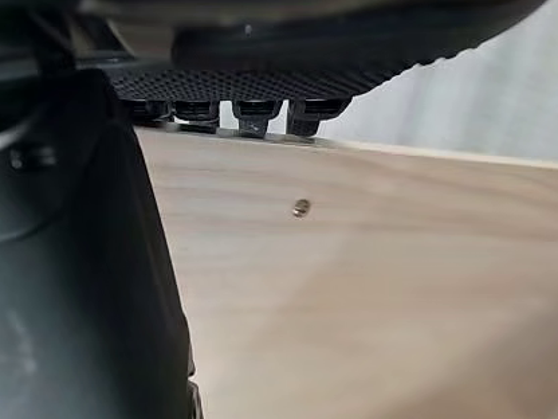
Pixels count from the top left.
The range from the camera to the point at (456, 219) is 8.4 inches.
Of the point at (278, 36) and the door panel at (366, 302), the one sitting further away is the door panel at (366, 302).
The depth of the point at (409, 231) minus the depth of the point at (28, 243) comes out to 6.2 inches.
